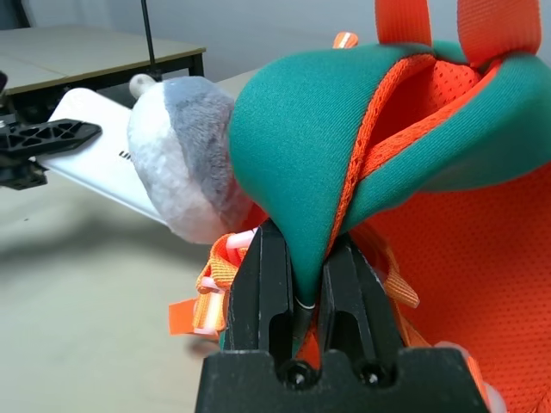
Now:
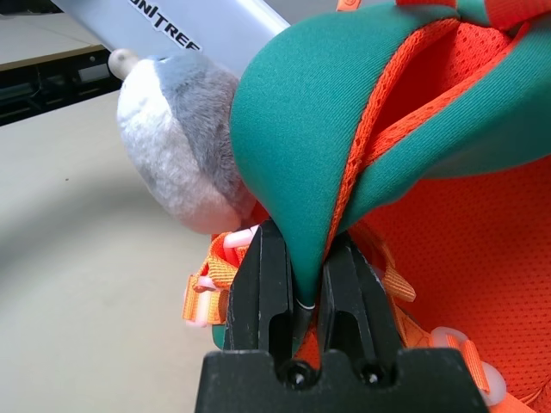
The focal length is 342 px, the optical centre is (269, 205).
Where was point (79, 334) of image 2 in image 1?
[33, 381]
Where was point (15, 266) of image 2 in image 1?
out of view
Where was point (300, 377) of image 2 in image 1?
on the gripper
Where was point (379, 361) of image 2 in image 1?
on the gripper
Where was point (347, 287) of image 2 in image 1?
on the gripper
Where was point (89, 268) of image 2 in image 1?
[51, 308]
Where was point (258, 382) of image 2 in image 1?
on the gripper
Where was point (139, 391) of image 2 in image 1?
out of view
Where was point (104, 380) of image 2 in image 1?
out of view
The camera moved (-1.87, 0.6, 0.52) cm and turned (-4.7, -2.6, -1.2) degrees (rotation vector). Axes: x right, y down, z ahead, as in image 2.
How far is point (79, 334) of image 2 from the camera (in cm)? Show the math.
In image 1: (33, 381)
Lens distortion: small
Without the rotation = (33, 381) rotated by (4.7, 2.6, 1.2) degrees = (60, 338)
Disparity in x = 60 - 79 = -19 px
Pixels from centre = 60 - 269 = -209 px
Depth = (focal length * move right - pixels from centre * move ahead) / disparity = (342 * (-1.87) - (-209) * 0.52) / (-19) = (-639.54 - (-108.68)) / (-19) = -530.86 / (-19) = 27.9 cm
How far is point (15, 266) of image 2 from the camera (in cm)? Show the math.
In image 1: out of view, so can't triangulate
Depth by eye: about 34.1 cm
